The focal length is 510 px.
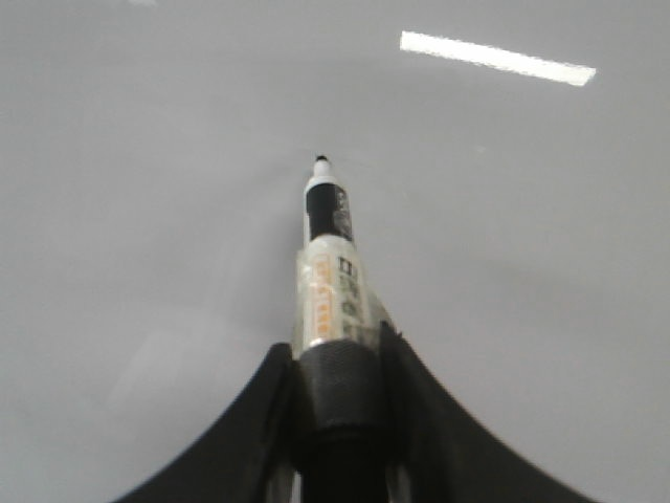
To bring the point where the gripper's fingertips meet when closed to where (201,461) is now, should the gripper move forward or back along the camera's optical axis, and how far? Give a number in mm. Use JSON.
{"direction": "back", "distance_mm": 46}

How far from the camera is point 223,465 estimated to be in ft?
0.228

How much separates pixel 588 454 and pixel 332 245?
0.156 metres

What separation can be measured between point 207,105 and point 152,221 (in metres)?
0.056

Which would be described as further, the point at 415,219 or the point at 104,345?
the point at 104,345

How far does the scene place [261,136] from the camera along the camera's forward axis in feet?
0.728

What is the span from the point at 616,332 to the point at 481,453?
14.8 cm

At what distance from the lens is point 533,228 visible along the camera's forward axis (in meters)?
0.199

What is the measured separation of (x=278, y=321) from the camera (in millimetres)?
224

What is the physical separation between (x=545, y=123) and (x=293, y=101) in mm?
102

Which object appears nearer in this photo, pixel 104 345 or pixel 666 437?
pixel 666 437

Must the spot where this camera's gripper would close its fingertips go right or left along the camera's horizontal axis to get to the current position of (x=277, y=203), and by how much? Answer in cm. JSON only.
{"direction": "left", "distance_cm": 2.7}

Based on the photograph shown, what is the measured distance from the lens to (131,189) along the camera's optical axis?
227 millimetres

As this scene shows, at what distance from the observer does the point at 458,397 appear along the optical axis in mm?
213

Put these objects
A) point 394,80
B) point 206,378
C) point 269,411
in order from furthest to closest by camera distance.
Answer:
point 206,378
point 394,80
point 269,411

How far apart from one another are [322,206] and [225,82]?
0.333ft

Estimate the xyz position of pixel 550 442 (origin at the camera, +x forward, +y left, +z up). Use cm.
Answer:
(21.3, -8.9, -8.3)

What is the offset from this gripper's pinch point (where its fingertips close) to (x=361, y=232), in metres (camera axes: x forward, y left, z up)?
(0.096, -0.009, 0.035)

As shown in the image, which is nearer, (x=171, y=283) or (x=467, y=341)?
(x=467, y=341)

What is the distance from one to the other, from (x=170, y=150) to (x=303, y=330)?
0.140 metres

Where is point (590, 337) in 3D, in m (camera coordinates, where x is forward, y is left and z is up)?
(0.195, -0.097, -0.037)

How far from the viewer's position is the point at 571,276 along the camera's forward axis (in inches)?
7.66

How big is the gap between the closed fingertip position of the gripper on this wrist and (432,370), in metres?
0.105

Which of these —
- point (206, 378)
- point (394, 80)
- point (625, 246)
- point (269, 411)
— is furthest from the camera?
point (206, 378)

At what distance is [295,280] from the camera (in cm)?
22.4

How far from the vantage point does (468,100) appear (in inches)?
8.18

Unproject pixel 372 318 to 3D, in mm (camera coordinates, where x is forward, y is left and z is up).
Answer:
(120, -9, -18)
